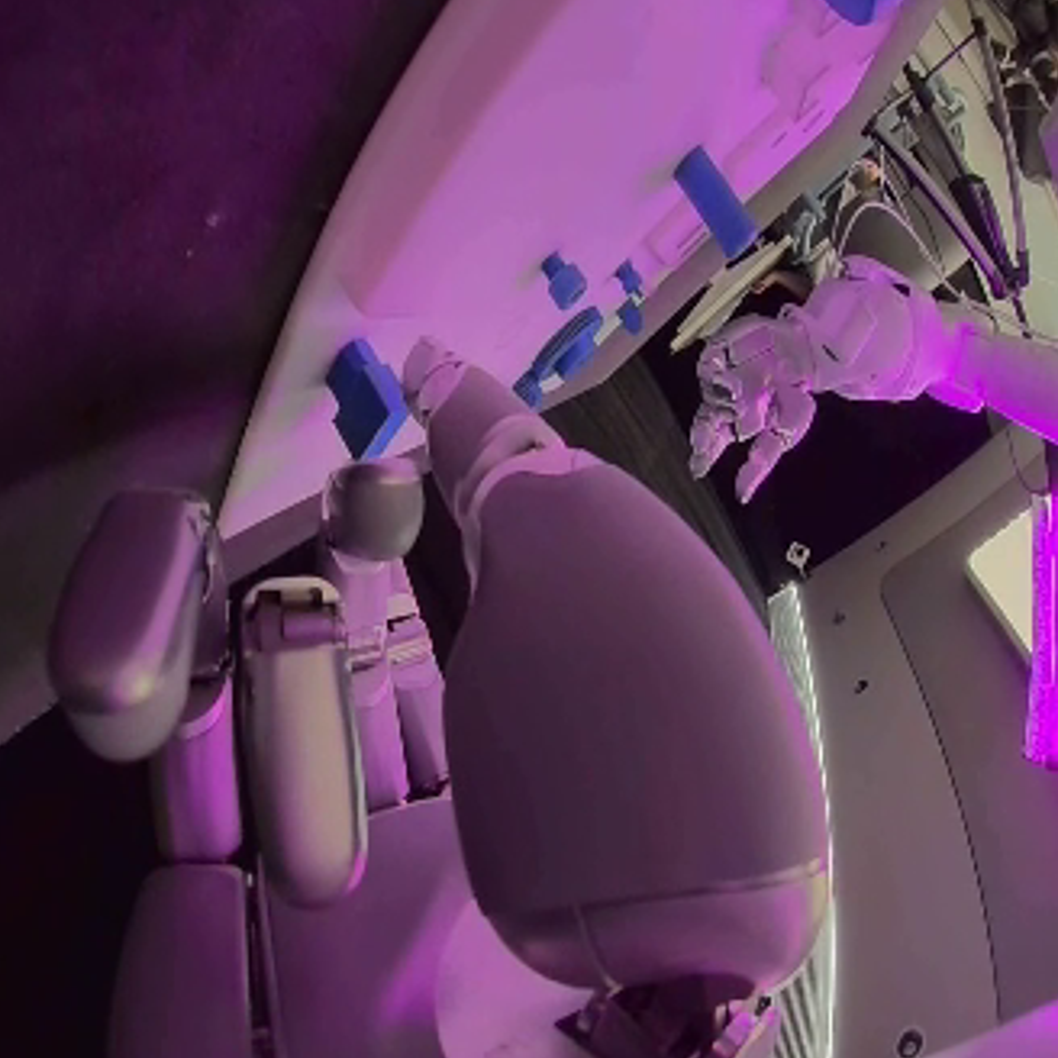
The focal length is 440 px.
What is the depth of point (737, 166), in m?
0.195
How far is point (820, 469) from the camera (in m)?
2.451
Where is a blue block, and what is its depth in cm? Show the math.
Location: (369, 395)
Endpoints: (341, 353), (386, 442)
Size in the image = sqrt((386 - 341)^2 + (442 - 353)^2) = 100 px
True size ≈ 2.7 cm
Distance from the camera = focal length * true size / size in the image = 440 * 2.7 / 100 = 11.9 cm
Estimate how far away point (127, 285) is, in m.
0.061
